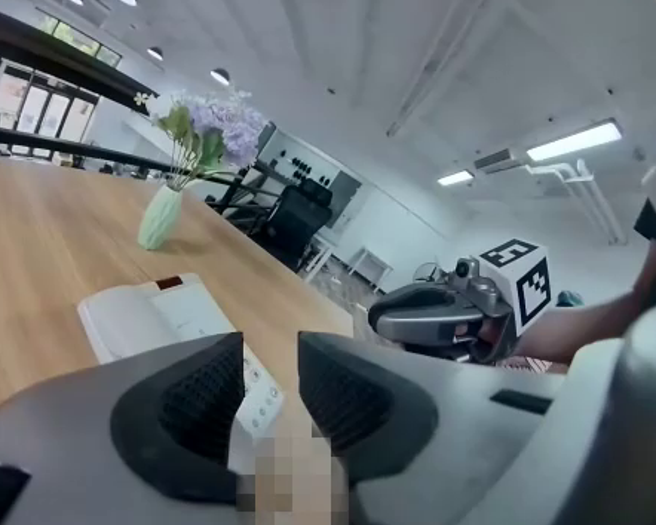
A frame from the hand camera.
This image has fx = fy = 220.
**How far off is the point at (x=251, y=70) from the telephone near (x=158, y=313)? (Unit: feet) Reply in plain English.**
About 22.0 ft.

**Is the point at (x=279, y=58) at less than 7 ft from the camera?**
No.

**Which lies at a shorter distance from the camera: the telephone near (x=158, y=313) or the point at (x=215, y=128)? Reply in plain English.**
It looks like the telephone near (x=158, y=313) is nearer.

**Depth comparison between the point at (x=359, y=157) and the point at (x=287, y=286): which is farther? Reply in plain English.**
The point at (x=359, y=157) lies farther out.

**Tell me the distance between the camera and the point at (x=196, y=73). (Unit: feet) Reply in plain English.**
It's 13.4 ft away.

